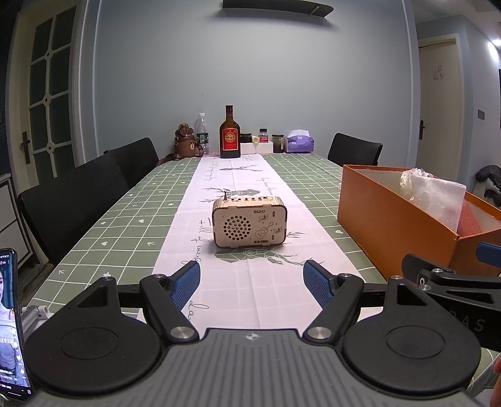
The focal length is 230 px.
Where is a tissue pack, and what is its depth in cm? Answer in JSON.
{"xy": [299, 144], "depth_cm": 117.6}
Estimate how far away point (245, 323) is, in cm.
23.1
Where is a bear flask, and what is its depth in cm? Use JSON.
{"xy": [185, 142], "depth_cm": 109.5}
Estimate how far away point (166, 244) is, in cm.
37.9
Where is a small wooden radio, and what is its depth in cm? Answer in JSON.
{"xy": [249, 222], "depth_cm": 35.7}
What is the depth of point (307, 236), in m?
0.405
